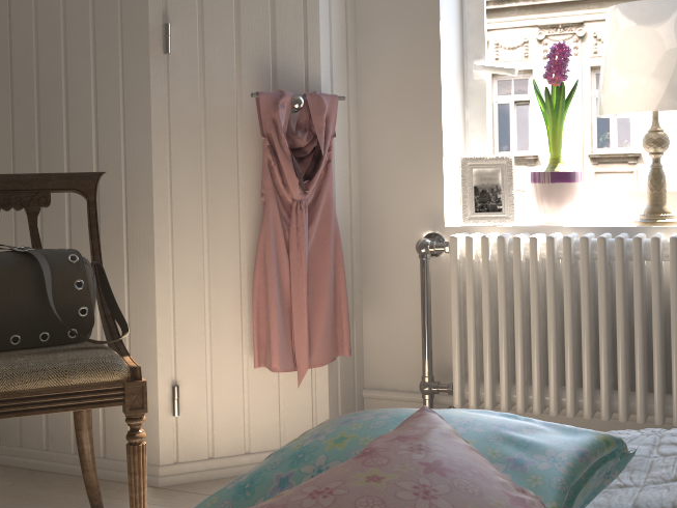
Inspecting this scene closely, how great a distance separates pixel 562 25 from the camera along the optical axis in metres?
2.96

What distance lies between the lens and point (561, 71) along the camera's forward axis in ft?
9.20

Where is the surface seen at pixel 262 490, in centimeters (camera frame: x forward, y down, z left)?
(80, 20, 7)

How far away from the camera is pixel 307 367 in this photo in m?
2.71

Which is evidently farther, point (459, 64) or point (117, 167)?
point (459, 64)

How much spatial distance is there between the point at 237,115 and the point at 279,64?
199mm

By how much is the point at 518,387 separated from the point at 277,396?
71 cm

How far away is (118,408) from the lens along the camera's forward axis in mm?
2687

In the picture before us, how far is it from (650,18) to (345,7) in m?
0.94

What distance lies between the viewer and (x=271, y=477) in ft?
2.67

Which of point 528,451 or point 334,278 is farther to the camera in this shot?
point 334,278

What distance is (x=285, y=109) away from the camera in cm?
263

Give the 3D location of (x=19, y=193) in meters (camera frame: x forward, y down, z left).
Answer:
(2.39, -0.16, 0.84)

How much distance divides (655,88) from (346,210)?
3.28ft

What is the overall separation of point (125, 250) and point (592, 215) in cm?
149

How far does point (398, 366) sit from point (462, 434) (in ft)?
7.23

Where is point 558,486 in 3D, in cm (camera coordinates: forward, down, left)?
(78, 19, -18)

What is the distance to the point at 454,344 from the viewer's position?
2768 mm

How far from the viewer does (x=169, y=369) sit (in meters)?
2.63

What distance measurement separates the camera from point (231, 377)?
2.70 m

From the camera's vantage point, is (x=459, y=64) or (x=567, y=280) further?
(x=459, y=64)

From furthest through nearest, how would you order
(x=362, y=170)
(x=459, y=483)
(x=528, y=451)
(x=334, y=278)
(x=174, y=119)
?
1. (x=362, y=170)
2. (x=334, y=278)
3. (x=174, y=119)
4. (x=528, y=451)
5. (x=459, y=483)

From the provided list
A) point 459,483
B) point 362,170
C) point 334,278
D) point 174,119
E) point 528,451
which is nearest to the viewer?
point 459,483
